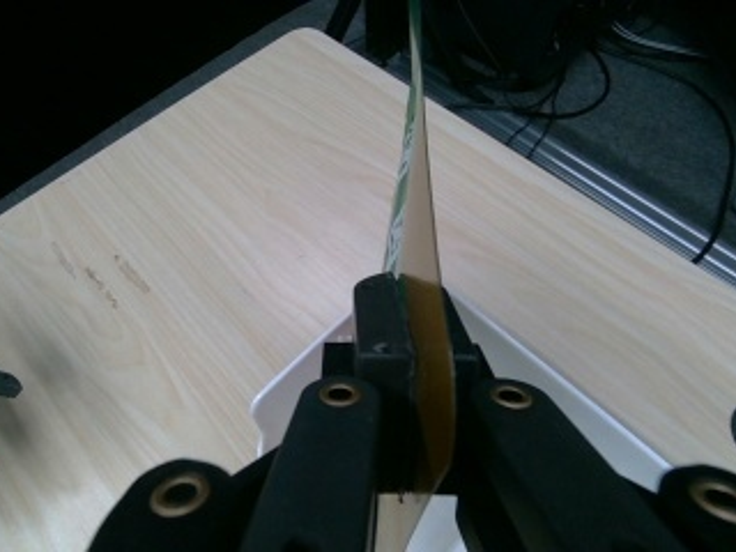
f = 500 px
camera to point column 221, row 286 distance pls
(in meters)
0.391 m
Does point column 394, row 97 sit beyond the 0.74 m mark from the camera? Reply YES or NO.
NO
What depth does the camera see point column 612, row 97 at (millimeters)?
1407 mm
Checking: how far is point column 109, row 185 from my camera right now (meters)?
0.444 m
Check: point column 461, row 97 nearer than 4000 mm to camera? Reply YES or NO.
YES
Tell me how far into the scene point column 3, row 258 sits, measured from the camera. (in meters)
0.409 m
